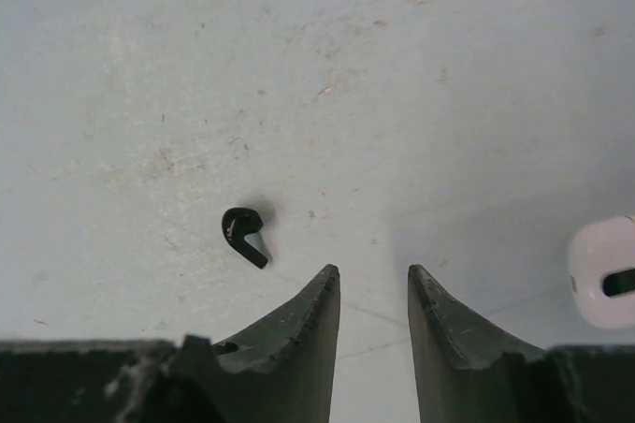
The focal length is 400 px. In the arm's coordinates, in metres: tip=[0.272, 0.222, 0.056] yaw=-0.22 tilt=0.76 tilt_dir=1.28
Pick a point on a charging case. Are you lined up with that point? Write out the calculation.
Charging case: at (619, 262)
Going straight down, the gripper lands at: (366, 249)
Gap right in the picture ~ 0.115 m
Gap up in the picture ~ -0.005 m
Picture right, in the arm's axes = (cos(yaw), sin(yaw)) = (cos(-0.22), sin(-0.22)) = (0.976, -0.218)
Picture up, in the arm's axes = (-sin(yaw), cos(yaw)) = (0.218, 0.976)
Move = gap right * picture right + gap up * picture up = 0.115 * (0.976, -0.218) + (-0.005) * (0.218, 0.976) = (0.111, -0.030) m
Target = tip + move = (0.272, 0.222) + (0.111, -0.030) = (0.383, 0.192) m
Length of the move = sqrt(0.111**2 + (-0.030)**2) = 0.115 m
Lined up (within 0.02 m)? 0.115 >= 0.02, so no
